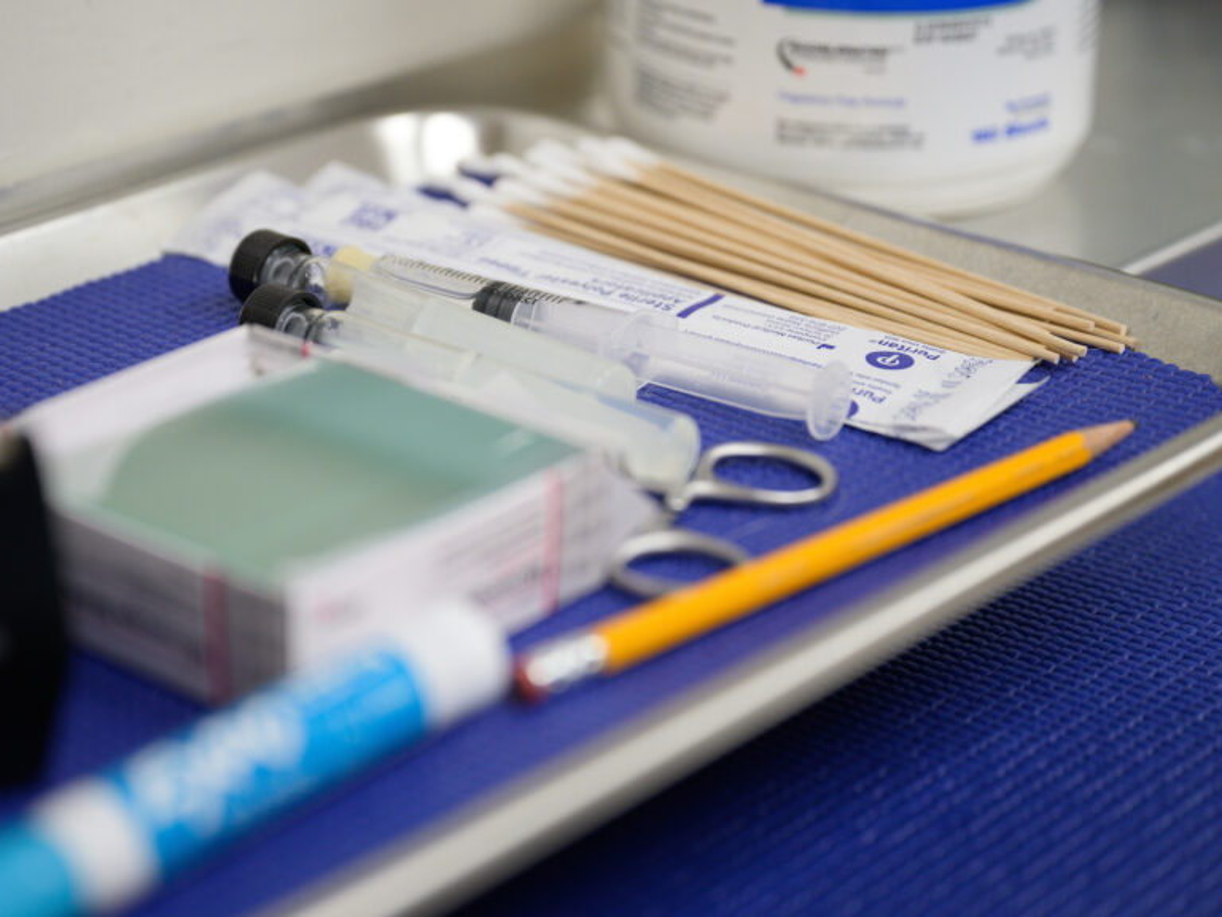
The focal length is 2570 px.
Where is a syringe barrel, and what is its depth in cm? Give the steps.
Position in the image: (517, 394)
Endpoints: (284, 316), (697, 459)
Size in pixels = sqrt((697 - 284)^2 + (459 - 316)^2) = 437 px
Actual size: about 8.3 cm
Depth = focal length * actual size / size in pixels = 2570 * 8.3 / 437 = 48.8 cm
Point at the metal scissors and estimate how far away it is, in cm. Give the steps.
Position in the image: (713, 494)
Endpoints: (610, 578), (812, 452)
Size in pixels = sqrt((812 - 610)^2 + (578 - 452)^2) = 238 px
Actual size: about 4.3 cm
Depth = focal length * actual size / size in pixels = 2570 * 4.3 / 238 = 46.4 cm
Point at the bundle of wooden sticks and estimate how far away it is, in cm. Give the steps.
Position in the image: (782, 252)
Endpoints: (489, 164), (1133, 344)
Size in pixels = sqrt((1133 - 489)^2 + (344 - 164)^2) = 669 px
Actual size: about 15.3 cm
Depth = focal length * actual size / size in pixels = 2570 * 15.3 / 669 = 58.8 cm
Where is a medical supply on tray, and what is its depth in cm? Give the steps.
Position in the image: (608, 280)
Endpoints: (229, 190), (1019, 398)
Size in pixels = sqrt((1019 - 229)^2 + (398 - 190)^2) = 817 px
Actual size: about 18.2 cm
Depth = focal length * actual size / size in pixels = 2570 * 18.2 / 817 = 57.3 cm
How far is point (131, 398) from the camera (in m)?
0.466
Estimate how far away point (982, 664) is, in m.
0.532
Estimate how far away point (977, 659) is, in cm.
53.4
